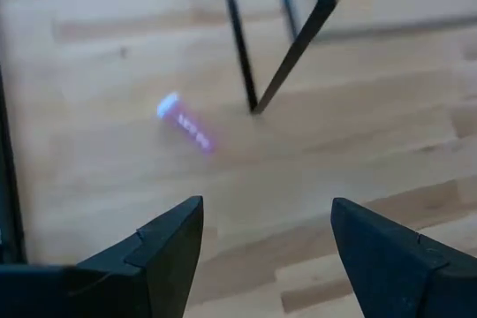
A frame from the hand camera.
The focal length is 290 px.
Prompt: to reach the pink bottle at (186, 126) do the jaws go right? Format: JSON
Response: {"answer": false}

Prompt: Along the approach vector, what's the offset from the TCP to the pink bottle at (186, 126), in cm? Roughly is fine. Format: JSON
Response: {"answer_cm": 19}

